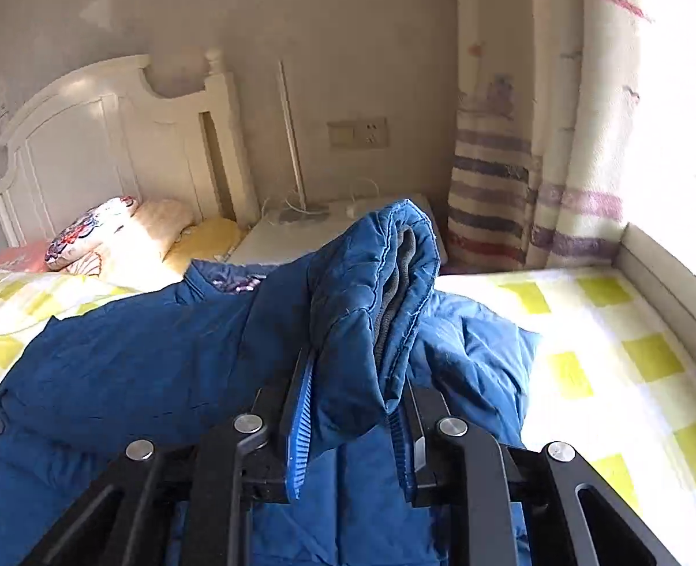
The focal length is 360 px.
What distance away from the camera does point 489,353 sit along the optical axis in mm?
242

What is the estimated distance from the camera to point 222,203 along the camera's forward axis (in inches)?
43.70

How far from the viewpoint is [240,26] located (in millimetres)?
826

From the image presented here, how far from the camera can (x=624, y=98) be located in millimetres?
247

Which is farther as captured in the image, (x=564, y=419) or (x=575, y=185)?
(x=575, y=185)

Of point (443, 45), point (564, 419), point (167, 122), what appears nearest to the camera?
point (564, 419)

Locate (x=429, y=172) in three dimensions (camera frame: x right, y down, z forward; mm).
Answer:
(251, -339, 1036)

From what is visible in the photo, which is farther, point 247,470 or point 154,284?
point 154,284

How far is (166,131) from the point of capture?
0.975 m

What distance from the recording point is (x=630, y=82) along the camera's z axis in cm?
23.3

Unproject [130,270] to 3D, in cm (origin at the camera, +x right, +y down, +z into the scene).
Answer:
(-57.8, -2.9, 82.0)

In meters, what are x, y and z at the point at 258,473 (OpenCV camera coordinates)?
(-0.018, 0.039, 0.064)

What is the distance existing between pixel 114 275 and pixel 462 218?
880mm

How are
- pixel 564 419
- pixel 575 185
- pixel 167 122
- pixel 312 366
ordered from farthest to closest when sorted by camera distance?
pixel 167 122 → pixel 575 185 → pixel 564 419 → pixel 312 366

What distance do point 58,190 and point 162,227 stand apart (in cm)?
72.6

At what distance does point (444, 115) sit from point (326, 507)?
1.027 m

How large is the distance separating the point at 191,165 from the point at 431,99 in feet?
2.560

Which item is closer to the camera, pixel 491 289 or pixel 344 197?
pixel 491 289

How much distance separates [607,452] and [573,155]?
311 mm

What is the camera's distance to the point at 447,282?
397 mm

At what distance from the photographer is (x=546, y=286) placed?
0.362 metres

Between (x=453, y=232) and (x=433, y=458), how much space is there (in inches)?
31.12

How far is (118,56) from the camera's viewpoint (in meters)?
0.867
